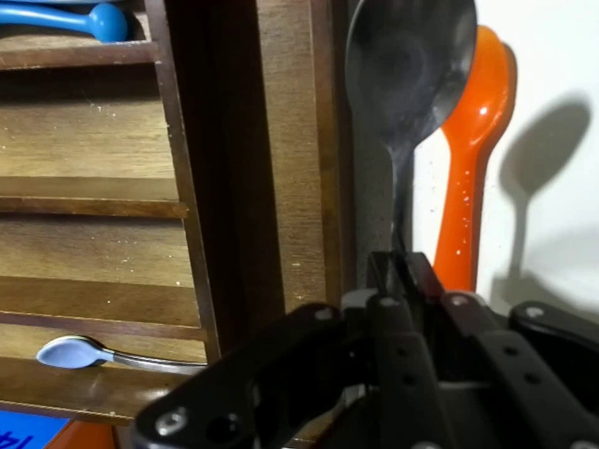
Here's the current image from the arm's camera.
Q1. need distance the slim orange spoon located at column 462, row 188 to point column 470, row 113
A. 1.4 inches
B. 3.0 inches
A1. A. 1.4 inches

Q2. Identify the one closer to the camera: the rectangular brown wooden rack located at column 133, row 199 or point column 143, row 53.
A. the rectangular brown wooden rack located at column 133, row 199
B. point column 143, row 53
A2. B. point column 143, row 53

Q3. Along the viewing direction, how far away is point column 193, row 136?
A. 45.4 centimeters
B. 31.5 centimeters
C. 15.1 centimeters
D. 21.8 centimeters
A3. D. 21.8 centimeters

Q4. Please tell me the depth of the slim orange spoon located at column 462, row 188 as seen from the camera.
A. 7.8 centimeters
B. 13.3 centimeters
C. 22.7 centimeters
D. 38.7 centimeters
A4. C. 22.7 centimeters

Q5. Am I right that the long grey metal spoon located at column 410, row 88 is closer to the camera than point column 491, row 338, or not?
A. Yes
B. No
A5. B. No

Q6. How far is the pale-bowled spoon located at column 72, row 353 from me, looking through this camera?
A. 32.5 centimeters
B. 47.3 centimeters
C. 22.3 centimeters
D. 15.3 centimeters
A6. A. 32.5 centimeters

